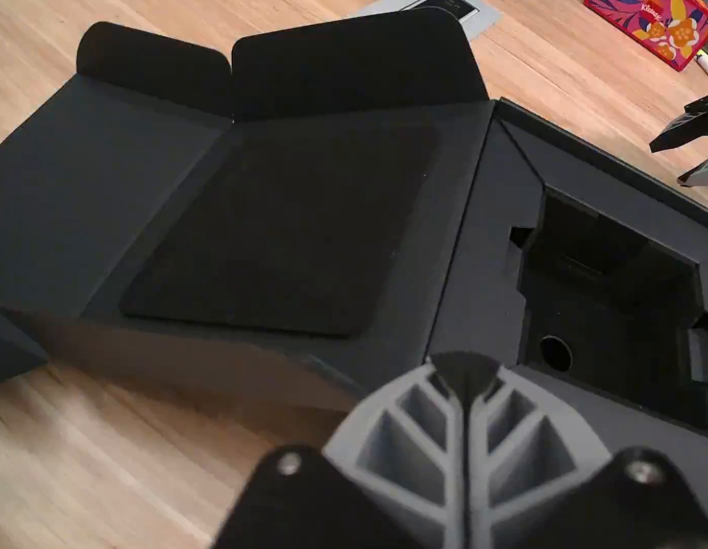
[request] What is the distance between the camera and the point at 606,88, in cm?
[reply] Around 65.4 cm.
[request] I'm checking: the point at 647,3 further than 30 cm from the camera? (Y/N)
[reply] Y
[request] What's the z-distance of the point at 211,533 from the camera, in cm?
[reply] Approximately 28.7 cm.
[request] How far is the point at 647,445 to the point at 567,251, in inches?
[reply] Somewhere around 5.8 in.
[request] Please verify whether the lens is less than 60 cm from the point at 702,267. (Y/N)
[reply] Y
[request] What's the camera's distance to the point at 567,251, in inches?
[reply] That's 12.5 in.
